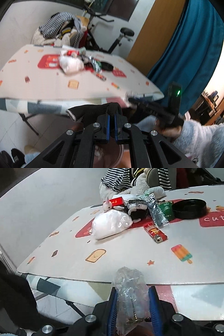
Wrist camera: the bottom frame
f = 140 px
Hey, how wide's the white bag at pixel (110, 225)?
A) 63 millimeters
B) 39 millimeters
A
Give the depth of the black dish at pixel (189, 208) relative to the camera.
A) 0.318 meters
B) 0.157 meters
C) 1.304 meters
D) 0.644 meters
A
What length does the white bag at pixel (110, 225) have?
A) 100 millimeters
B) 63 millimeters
A
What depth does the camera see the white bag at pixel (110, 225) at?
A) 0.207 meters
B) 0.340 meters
B
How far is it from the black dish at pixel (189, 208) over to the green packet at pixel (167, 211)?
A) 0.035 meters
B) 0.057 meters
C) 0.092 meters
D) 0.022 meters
B
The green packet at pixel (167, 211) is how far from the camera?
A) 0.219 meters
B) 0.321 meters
B
